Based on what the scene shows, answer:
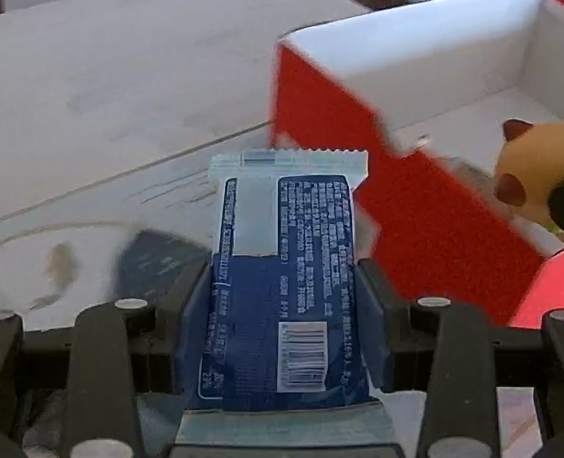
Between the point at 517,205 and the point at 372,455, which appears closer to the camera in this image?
the point at 372,455

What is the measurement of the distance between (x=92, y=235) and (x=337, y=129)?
0.546 feet

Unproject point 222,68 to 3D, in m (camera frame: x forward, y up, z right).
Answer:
(0.523, 0.140, -0.052)

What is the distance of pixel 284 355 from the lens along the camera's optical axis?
0.14 m

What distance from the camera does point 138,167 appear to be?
0.42m

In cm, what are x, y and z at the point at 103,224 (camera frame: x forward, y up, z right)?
(38.2, 0.1, -11.4)

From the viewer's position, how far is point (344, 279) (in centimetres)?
15.0

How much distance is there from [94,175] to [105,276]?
0.09 meters

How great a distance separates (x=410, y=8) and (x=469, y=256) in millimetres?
201

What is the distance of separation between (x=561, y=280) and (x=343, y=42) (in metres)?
0.21

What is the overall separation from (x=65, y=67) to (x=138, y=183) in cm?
17.3

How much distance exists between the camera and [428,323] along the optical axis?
0.11 m

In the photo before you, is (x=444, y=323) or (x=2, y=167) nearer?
(x=444, y=323)

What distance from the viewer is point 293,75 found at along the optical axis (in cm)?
35.1

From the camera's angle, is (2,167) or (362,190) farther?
(2,167)

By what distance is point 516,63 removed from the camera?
0.51 meters

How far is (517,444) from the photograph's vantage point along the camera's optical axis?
0.29 m

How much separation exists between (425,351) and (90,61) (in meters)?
0.49

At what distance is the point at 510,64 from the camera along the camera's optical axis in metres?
0.51

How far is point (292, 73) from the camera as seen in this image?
35.2 cm

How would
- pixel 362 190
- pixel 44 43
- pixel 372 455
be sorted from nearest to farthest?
1. pixel 372 455
2. pixel 362 190
3. pixel 44 43

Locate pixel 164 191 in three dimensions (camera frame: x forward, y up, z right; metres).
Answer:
(0.408, 0.024, -0.079)

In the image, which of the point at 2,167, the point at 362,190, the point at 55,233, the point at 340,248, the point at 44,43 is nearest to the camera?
the point at 340,248
